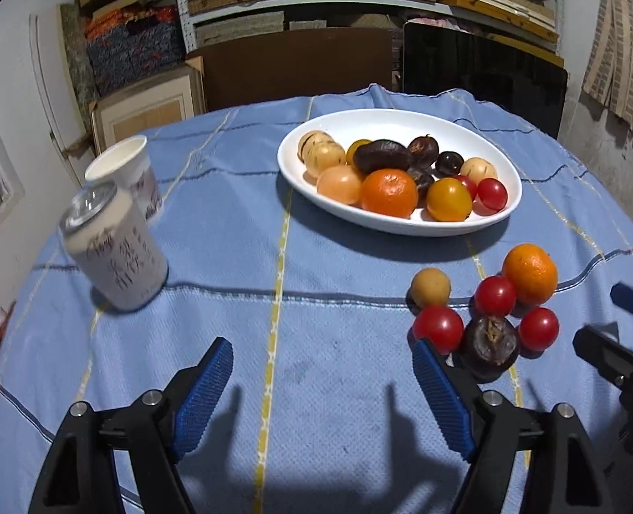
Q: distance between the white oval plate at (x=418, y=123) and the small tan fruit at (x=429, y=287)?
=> approx. 27.7 centimetres
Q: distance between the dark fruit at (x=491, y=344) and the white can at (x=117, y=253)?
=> approx. 24.1 centimetres
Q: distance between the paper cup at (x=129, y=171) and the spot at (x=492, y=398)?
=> approx. 29.3 centimetres
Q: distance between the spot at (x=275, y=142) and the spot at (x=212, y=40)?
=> approx. 106.1 centimetres
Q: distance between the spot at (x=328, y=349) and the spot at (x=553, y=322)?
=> approx. 15.3 centimetres
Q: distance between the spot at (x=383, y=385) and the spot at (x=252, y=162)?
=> approx. 28.9 centimetres
